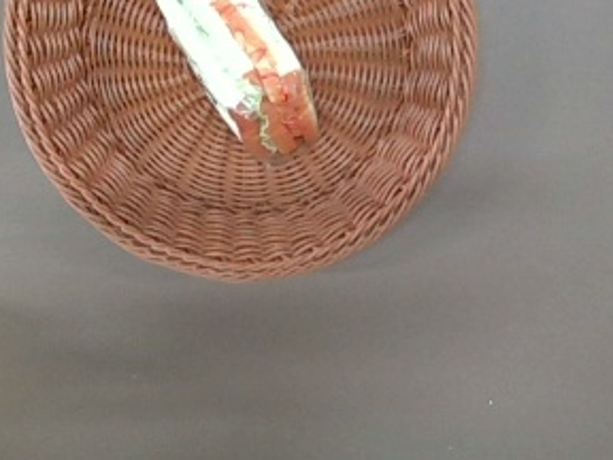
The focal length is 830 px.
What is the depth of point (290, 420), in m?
0.64
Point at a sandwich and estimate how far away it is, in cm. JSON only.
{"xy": [230, 43], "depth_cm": 45.8}
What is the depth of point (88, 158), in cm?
54.7
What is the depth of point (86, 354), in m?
0.62
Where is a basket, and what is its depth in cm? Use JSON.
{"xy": [75, 145], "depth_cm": 54.2}
